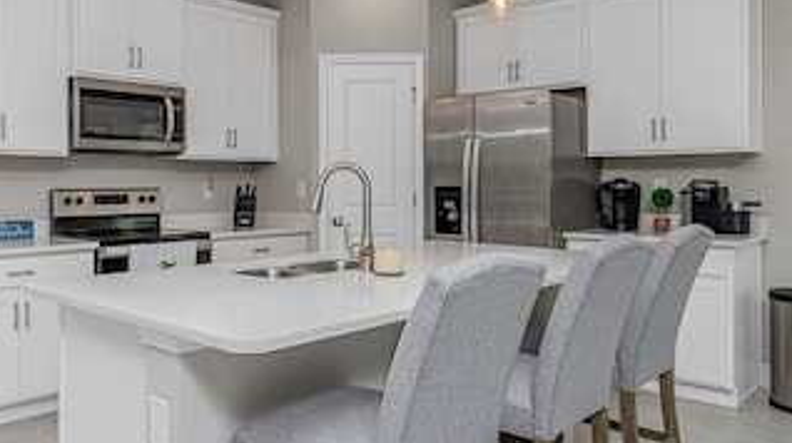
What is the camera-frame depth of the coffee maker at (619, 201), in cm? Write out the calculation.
Opposite edges: (619, 177), (619, 232)
Actual span parallel to the image plane: about 34.1 cm
Span in pixels = 232 - 177 = 55 px
Focal length: about 740 px
Depth = focal length * actual span / span in pixels = 740 * 34.1 / 55 = 458.8 cm
